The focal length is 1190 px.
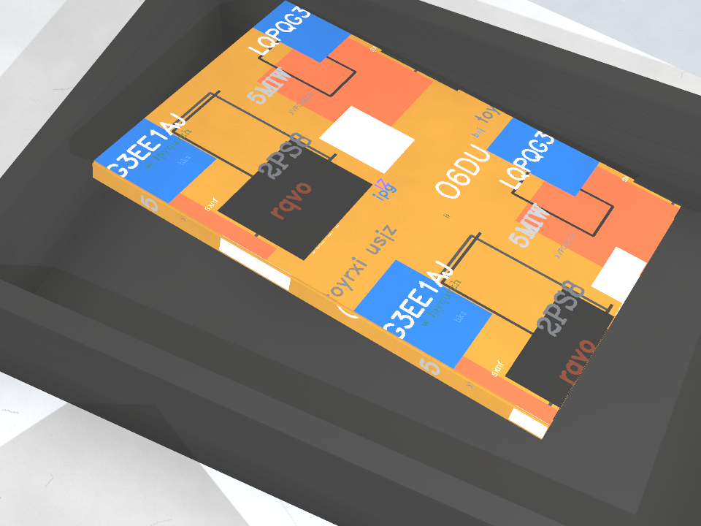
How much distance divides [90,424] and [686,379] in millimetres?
296

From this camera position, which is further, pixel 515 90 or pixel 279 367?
pixel 515 90

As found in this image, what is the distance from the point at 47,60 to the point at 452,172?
28.0cm

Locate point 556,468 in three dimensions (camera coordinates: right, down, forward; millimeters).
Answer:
(98, 98, 565)

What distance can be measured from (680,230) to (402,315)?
209 millimetres

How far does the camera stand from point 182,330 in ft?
1.982

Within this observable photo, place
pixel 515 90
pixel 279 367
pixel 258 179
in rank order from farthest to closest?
pixel 515 90
pixel 279 367
pixel 258 179

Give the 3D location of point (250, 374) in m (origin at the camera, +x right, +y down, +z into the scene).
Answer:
(-0.050, 0.055, 0.590)

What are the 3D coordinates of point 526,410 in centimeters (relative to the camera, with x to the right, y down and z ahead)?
(7.2, 6.1, 48.9)

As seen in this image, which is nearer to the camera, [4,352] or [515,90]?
[4,352]

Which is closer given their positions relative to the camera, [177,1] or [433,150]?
[433,150]

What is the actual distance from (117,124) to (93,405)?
0.154m

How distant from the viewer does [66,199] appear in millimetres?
609

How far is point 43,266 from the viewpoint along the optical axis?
2.011 ft

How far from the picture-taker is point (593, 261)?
551 millimetres

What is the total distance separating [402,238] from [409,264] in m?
0.016

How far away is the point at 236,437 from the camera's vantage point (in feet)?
1.710

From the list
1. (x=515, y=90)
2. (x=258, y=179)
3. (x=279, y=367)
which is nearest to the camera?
(x=258, y=179)

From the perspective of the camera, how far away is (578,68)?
0.612 metres

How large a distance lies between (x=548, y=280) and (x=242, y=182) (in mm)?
148

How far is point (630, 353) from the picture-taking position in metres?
0.600

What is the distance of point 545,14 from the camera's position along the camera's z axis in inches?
29.11

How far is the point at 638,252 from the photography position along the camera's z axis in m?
0.559
